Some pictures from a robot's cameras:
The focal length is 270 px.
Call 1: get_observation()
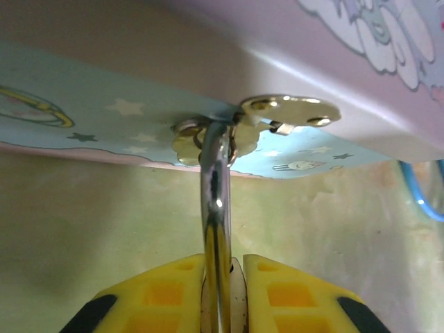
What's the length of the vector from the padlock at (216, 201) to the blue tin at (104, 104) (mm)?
Approx. 30 millimeters
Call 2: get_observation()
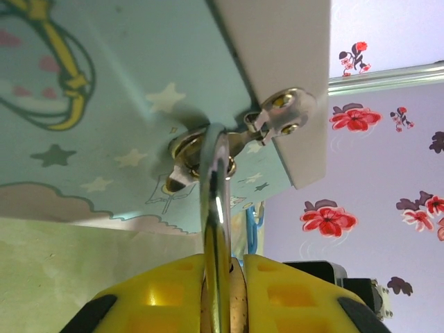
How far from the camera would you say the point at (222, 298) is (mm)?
Approx. 61 millimeters
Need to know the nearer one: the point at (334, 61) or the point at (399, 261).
The point at (399, 261)
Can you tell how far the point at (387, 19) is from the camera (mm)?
Approx. 573 millimeters
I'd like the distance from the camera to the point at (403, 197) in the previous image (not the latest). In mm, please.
Approx. 258 millimeters
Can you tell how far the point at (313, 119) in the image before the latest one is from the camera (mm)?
Approx. 56 millimeters
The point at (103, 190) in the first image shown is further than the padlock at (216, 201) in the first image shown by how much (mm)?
Approx. 33 millimeters
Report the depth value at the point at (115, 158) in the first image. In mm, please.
Approx. 89 millimeters
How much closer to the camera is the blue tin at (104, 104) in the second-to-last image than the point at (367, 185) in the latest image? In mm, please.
578 millimeters
